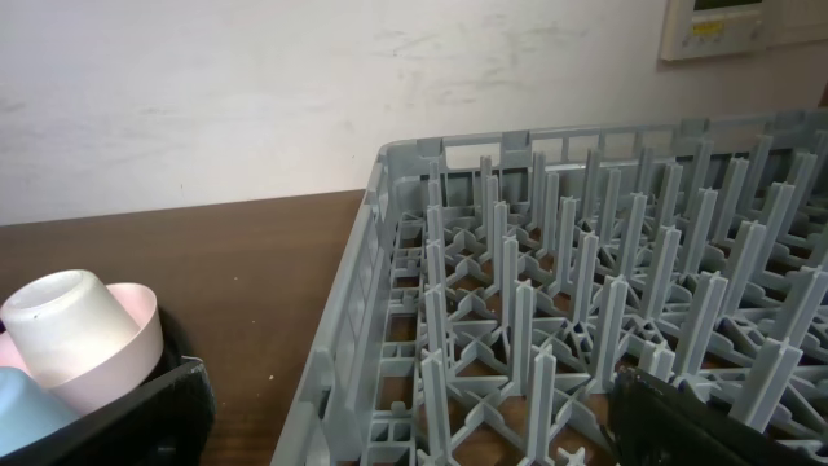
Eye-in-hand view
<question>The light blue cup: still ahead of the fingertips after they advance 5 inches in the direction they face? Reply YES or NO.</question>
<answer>NO.</answer>
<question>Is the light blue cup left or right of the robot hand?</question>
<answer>Left.</answer>
